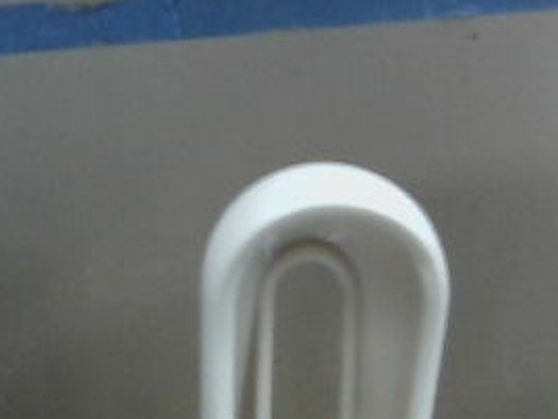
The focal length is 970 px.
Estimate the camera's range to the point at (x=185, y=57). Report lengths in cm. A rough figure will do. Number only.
21
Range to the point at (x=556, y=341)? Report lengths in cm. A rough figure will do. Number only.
23
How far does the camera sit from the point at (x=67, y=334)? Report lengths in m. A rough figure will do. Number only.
0.22
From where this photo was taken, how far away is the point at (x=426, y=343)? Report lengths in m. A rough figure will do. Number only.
0.22
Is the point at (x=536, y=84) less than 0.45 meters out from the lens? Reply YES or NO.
YES
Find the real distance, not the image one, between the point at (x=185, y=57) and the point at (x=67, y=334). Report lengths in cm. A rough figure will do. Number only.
7
